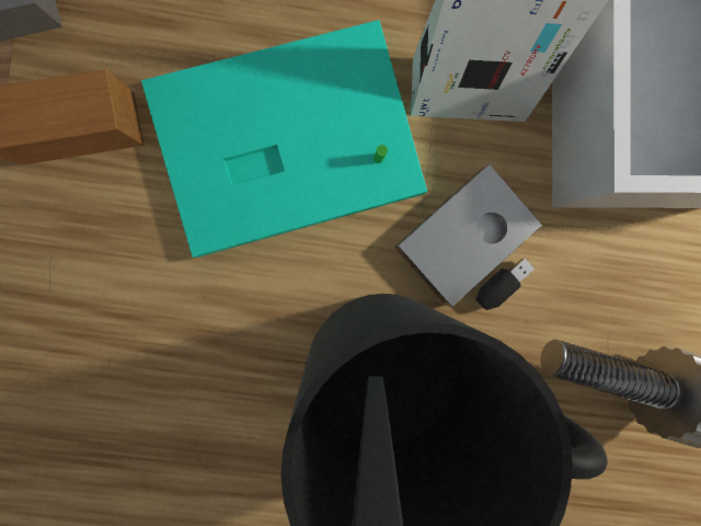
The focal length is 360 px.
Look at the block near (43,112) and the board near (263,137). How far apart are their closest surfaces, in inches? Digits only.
0.3

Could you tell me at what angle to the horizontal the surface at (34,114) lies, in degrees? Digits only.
0

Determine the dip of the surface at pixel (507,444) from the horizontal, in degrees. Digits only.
90

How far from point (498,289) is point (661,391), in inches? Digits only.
3.7

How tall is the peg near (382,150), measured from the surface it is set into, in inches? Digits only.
0.6

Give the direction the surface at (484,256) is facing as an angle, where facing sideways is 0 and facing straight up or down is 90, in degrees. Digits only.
90

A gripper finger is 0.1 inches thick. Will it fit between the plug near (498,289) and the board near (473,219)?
yep

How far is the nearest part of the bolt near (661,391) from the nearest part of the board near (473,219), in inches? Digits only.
1.9

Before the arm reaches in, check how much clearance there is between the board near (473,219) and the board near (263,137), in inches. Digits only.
0.4

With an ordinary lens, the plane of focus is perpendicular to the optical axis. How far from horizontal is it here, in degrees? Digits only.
3

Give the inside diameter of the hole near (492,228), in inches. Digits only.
0.7

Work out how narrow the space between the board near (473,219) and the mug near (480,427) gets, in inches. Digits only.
0.3

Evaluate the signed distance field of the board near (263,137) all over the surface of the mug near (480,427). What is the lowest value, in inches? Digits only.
1.9

